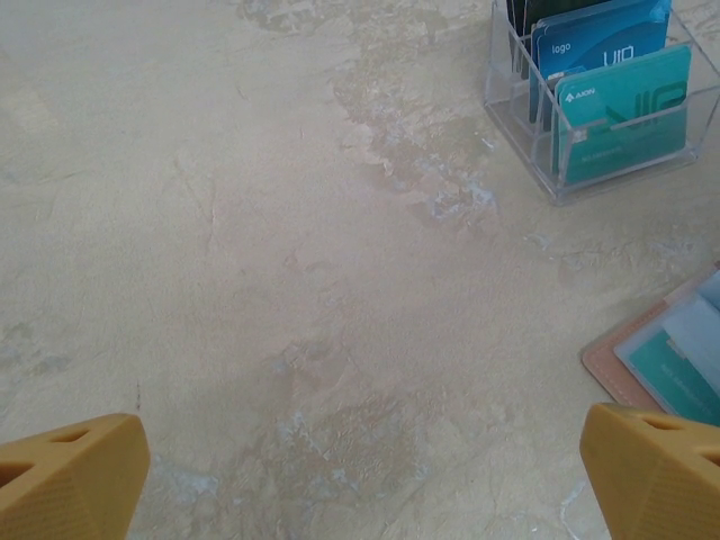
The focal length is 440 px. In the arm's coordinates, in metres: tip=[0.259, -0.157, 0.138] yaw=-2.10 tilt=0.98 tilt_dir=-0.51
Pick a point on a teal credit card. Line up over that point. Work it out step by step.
Teal credit card: pixel (603, 98)
Where the gripper would land: (363, 477)
Offset right in the picture ~ 0.139 m
Offset up in the picture ~ 0.196 m
Picture right, in the arm's axes = (cos(yaw), sin(yaw)) = (cos(-2.10), sin(-2.10)) = (-0.505, -0.863)
Picture up, in the arm's axes = (-sin(yaw), cos(yaw)) = (0.863, -0.505)
Move = offset right * picture right + offset up * picture up = 0.139 * (-0.505, -0.863) + 0.196 * (0.863, -0.505) = (0.099, -0.219) m
New position = tip + move = (0.259, -0.157) + (0.099, -0.219) = (0.358, -0.376) m
Distance to move = sqrt(0.099**2 + (-0.219)**2) = 0.240 m
Lined up to begin with (within 0.02 m)? 0.240 >= 0.02, so no
